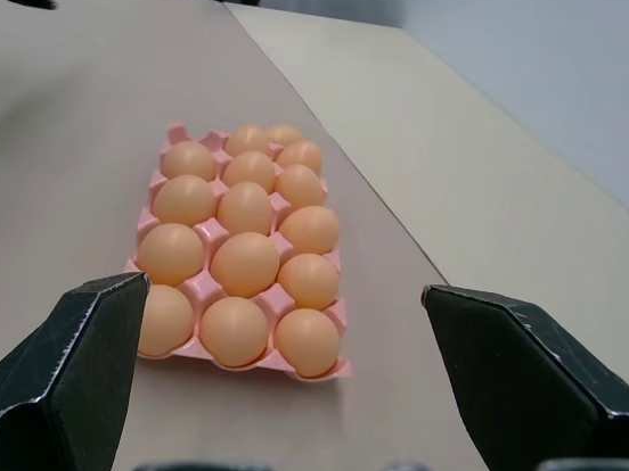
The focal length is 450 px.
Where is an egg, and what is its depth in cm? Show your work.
Position in the image: (234, 327)
Edges: (212, 305), (258, 356)
Size in the image = √((258 − 212)² + (356 − 305)²) = 69 px
Physical size ≈ 3.8 cm
Depth = focal length × physical size / size in the image = 450 × 3.8 / 69 = 24.8 cm
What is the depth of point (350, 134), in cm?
51.9
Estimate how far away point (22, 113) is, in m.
0.39
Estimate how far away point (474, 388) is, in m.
0.08
